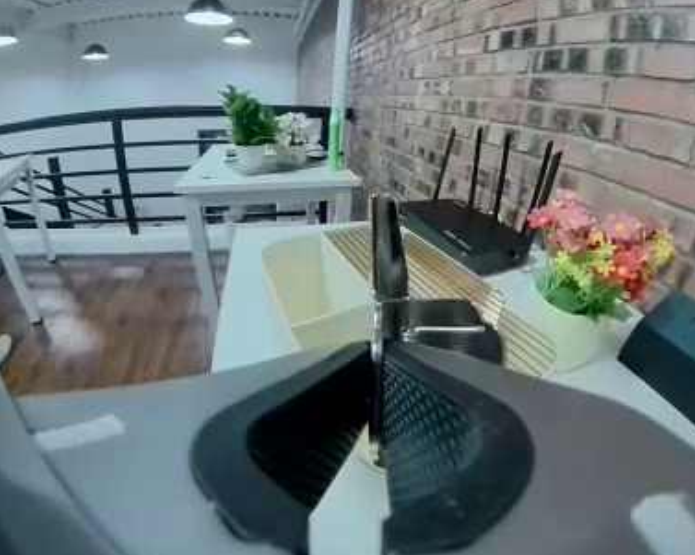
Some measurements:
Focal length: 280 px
Along the viewing direction, how far away is the container located at x=305, y=290? No need to be exact.
About 28cm.
Which is the far one, pixel x=236, y=148 or pixel x=194, y=345?
Pixel x=194, y=345.
Need the closer of pixel x=227, y=58 and pixel x=509, y=325 to the camera.
Pixel x=509, y=325.
Tell me the distance from the camera to pixel x=458, y=107. No need to be exact.
About 66cm.
What's the distance to pixel x=170, y=242 from the camera position? No need to be exact.
About 194cm.
What's the depth to pixel x=330, y=271? No need to be exact.
About 26cm.
